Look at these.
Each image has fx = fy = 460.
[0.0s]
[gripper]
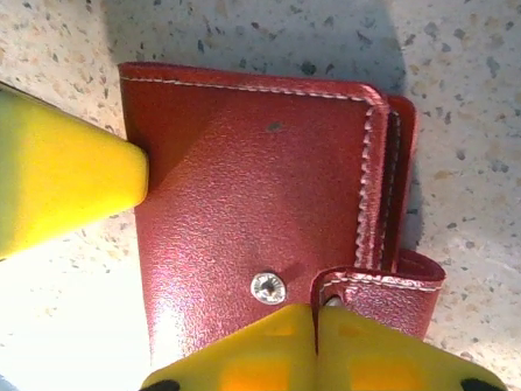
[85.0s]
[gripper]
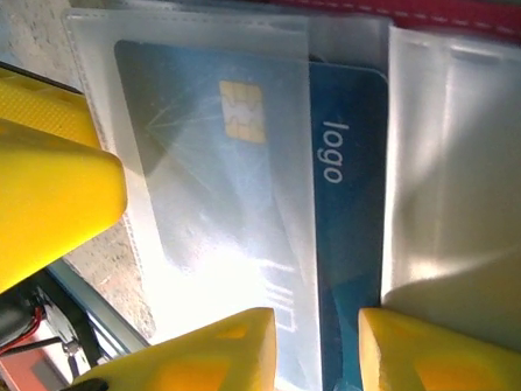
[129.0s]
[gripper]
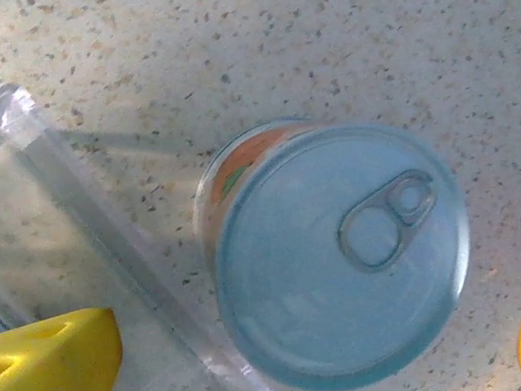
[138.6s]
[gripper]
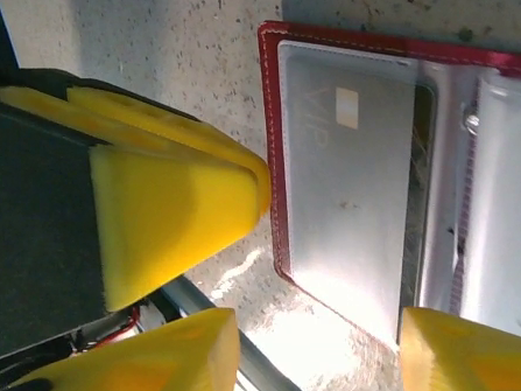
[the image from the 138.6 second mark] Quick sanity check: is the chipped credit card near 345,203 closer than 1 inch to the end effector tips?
no
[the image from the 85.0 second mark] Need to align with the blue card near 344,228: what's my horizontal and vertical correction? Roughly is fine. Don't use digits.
right by zero inches / up by one inch
